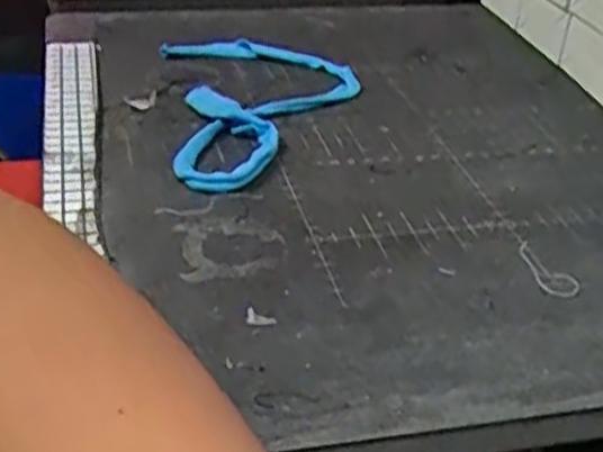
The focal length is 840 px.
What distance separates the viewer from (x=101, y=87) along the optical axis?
1.671 ft

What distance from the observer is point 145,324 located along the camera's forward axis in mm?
232

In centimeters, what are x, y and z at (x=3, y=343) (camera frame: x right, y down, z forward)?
(-7.8, 3.1, 22.0)

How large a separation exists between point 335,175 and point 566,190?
0.125 m

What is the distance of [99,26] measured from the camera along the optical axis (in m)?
0.609

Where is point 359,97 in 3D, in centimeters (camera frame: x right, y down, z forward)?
(3.7, -8.2, 53.6)

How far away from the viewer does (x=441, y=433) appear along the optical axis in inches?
11.88

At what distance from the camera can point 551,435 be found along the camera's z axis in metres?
0.316

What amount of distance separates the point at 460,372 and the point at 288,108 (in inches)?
9.37

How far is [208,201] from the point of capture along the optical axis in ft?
1.376

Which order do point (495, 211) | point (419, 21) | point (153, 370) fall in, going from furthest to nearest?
point (419, 21), point (495, 211), point (153, 370)

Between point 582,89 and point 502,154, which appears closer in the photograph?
point 502,154

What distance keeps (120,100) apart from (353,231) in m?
0.182

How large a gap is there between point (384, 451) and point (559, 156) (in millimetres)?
256

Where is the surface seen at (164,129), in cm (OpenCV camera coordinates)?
(-7.8, -5.5, 48.0)

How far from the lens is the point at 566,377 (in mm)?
331

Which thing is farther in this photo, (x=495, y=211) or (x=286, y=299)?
(x=495, y=211)

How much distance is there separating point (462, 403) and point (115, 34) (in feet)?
1.308

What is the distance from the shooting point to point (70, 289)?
8.79 inches

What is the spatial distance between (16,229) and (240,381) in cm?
11.3

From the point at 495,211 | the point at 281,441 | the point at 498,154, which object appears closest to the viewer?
the point at 281,441

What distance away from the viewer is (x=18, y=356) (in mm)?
219

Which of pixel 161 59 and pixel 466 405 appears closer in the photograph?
pixel 466 405
